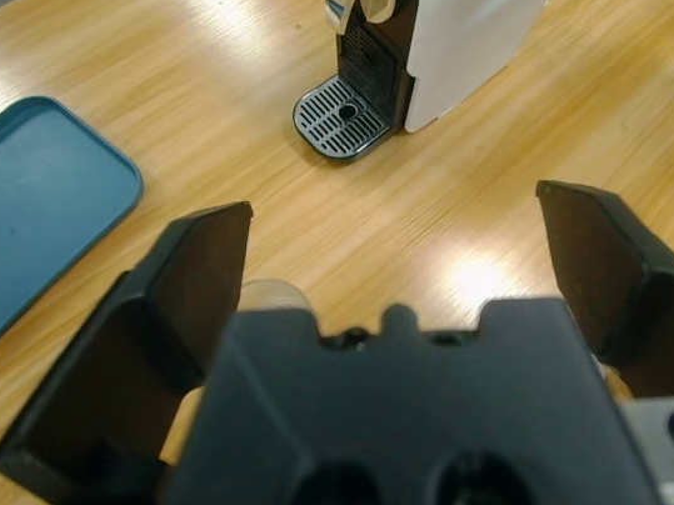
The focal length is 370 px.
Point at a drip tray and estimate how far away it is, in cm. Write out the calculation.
Position in the image: (335, 119)
Edges: (308, 93), (366, 150)
Size in the image = sqrt((366 - 308)^2 + (150 - 93)^2) = 81 px
Actual size: about 8.7 cm
Depth = focal length * actual size / size in the image = 370 * 8.7 / 81 = 39.7 cm
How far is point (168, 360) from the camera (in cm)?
8.1
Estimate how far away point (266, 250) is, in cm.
35.6
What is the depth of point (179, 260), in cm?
8.3
